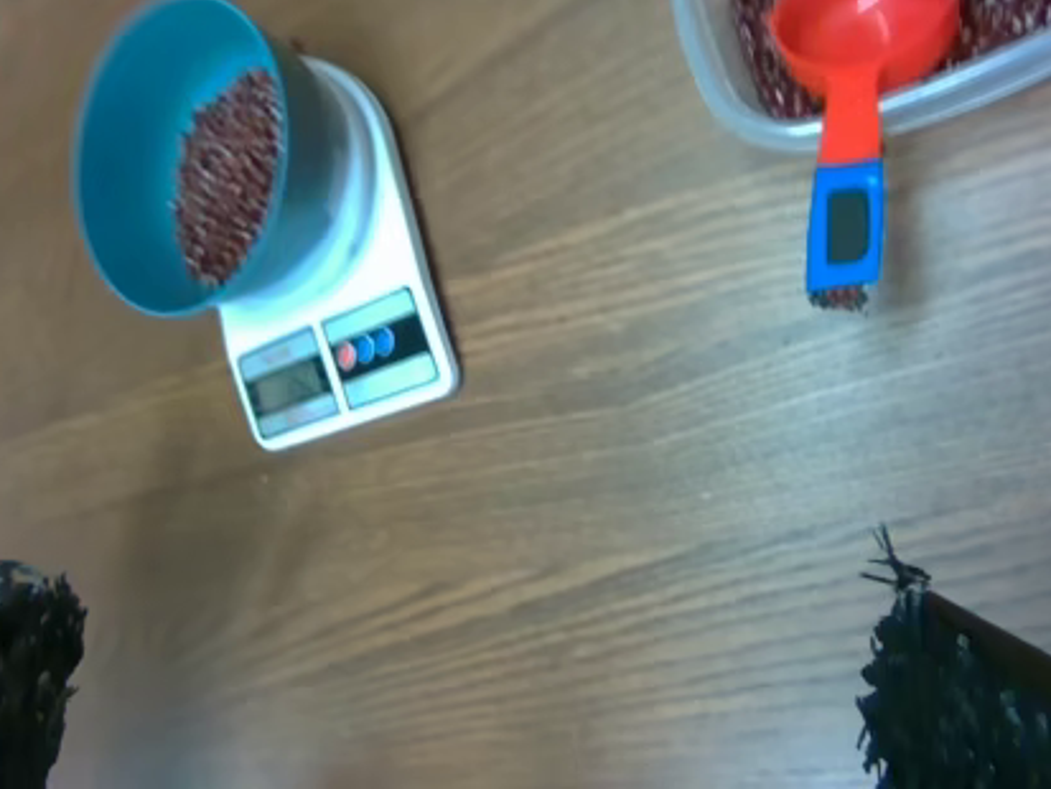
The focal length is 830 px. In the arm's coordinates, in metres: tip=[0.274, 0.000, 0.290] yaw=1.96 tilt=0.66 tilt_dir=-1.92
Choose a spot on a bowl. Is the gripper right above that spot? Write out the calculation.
Bowl: pixel (189, 47)
Going straight down, the gripper lands at: (835, 409)
Gap right in the picture: about -0.328 m
Gap up in the picture: about 0.191 m
Picture right, in the arm's axes = (cos(yaw), sin(yaw)) = (cos(1.96), sin(1.96)) = (-0.379, 0.925)
Picture up, in the arm's axes = (-sin(yaw), cos(yaw)) = (-0.925, -0.379)
Move = gap right * picture right + gap up * picture up = -0.328 * (-0.379, 0.925) + 0.191 * (-0.925, -0.379) = (-0.052, -0.376) m
Goal = tip + move = (0.274, 0.000) + (-0.052, -0.376) = (0.222, -0.376) m
Length of the move = sqrt((-0.052)^2 + (-0.376)^2) = 0.380 m
Lined up (within 0.02 m)? 0.380 >= 0.02, so no
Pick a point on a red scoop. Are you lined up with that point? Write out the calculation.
Red scoop: pixel (866, 11)
Going straight down, the gripper lands at: (835, 409)
Gap right in the picture: about 0.015 m
Gap up in the picture: about 0.159 m
Picture right, in the arm's axes = (cos(yaw), sin(yaw)) = (cos(1.96), sin(1.96)) = (-0.379, 0.925)
Picture up, in the arm's axes = (-sin(yaw), cos(yaw)) = (-0.925, -0.379)
Move = gap right * picture right + gap up * picture up = 0.015 * (-0.379, 0.925) + 0.159 * (-0.925, -0.379) = (-0.153, -0.046) m
Goal = tip + move = (0.274, 0.000) + (-0.153, -0.046) = (0.121, -0.046) m
Length of the move = sqrt((-0.153)^2 + (-0.046)^2) = 0.160 m
Lined up (within 0.02 m)? 0.160 >= 0.02, so no
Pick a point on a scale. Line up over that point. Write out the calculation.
Scale: pixel (342, 357)
Going straight down, the gripper lands at: (835, 409)
Gap right in the picture: about -0.262 m
Gap up in the picture: about 0.018 m
Picture right, in the arm's axes = (cos(yaw), sin(yaw)) = (cos(1.96), sin(1.96)) = (-0.379, 0.925)
Picture up, in the arm's axes = (-sin(yaw), cos(yaw)) = (-0.925, -0.379)
Move = gap right * picture right + gap up * picture up = -0.262 * (-0.379, 0.925) + 0.018 * (-0.925, -0.379) = (0.083, -0.249) m
Goal = tip + move = (0.274, 0.000) + (0.083, -0.249) = (0.357, -0.249) m
Length of the move = sqrt(0.083^2 + (-0.249)^2) = 0.262 m
Lined up before moving (within 0.02 m)? 0.262 >= 0.02, so no
